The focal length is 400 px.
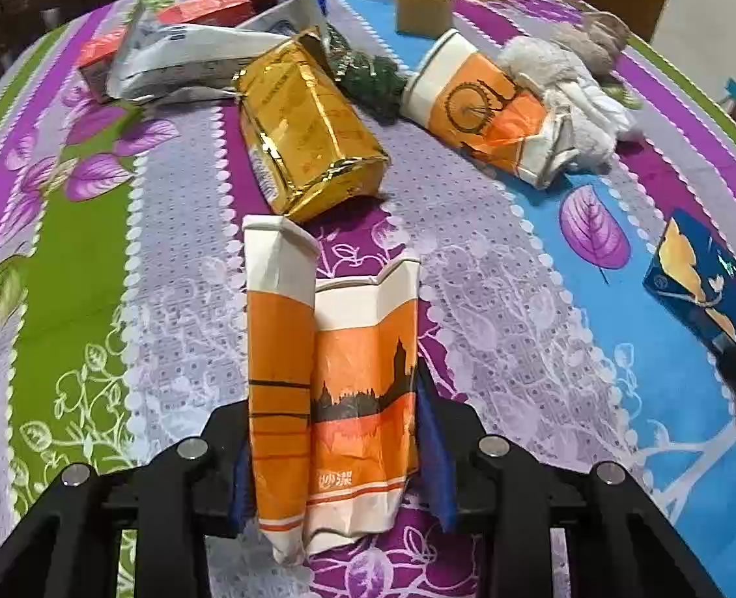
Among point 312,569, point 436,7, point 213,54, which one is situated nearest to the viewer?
point 312,569

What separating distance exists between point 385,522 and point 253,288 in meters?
0.070

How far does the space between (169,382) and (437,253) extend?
0.363 ft

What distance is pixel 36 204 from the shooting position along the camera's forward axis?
0.551 feet

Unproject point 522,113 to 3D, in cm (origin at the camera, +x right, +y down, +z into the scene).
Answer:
(7.1, -8.3, 15.7)

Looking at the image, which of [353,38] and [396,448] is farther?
[353,38]

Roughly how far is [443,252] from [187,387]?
10.8cm

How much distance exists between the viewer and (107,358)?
0.418 ft

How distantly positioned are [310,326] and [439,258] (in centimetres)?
7.1

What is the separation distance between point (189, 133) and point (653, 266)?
242 millimetres

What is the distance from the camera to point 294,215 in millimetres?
150

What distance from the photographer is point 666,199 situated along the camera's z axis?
0.580ft

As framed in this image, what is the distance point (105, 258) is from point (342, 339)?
4.62 inches

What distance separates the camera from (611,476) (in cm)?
6.5

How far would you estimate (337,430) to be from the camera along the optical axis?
0.105 m

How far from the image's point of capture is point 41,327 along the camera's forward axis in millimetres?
132

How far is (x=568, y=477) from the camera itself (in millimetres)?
73

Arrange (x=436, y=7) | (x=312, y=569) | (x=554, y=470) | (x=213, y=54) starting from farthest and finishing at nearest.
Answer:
(x=436, y=7), (x=213, y=54), (x=312, y=569), (x=554, y=470)

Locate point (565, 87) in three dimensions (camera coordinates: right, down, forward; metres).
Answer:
(0.111, -0.113, 0.177)

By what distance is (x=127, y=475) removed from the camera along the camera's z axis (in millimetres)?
69

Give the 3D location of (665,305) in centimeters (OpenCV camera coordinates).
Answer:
(13.4, 0.5, 14.4)

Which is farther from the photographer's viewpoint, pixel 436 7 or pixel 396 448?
pixel 436 7
